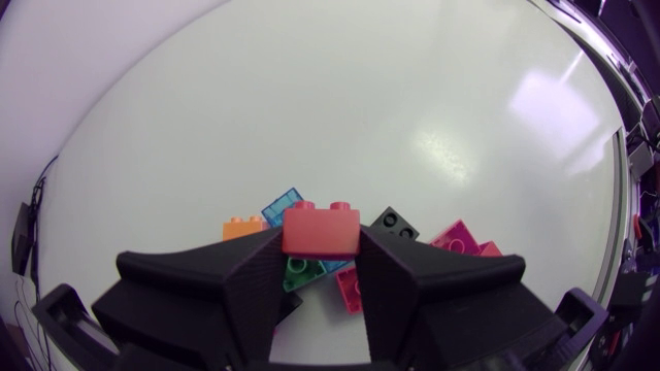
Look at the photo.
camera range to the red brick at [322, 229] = 9.2 cm
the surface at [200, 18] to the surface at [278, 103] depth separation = 17.3 cm
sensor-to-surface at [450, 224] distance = 16.8 cm
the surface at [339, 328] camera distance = 14.5 cm
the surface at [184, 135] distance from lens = 24.6 cm
